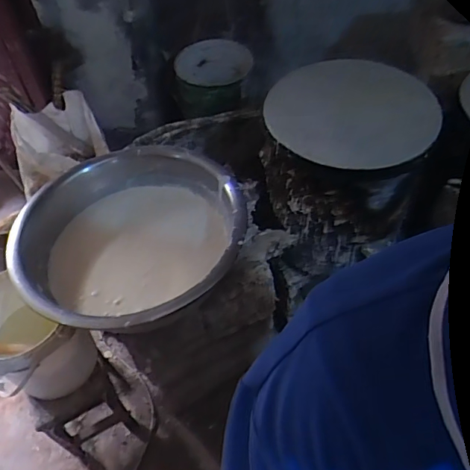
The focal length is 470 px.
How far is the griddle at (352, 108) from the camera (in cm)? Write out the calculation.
Opposite edges: (263, 115), (442, 115)
True span ≈ 40.8 cm
Span in pixels = 442 - 263 = 179 px
Distance from the camera = focal length · true span / span in pixels = 470 · 40.8 / 179 = 107.1 cm
